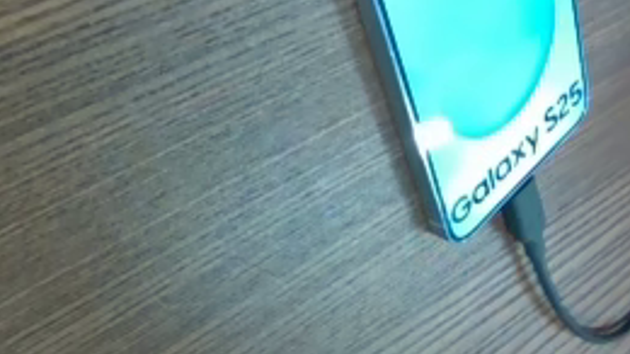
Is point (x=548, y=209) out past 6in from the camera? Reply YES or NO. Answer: YES.
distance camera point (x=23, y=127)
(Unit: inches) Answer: 5.5in.
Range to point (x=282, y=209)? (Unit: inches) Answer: 7.7in.
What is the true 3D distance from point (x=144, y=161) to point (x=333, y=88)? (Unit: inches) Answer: 2.2in.
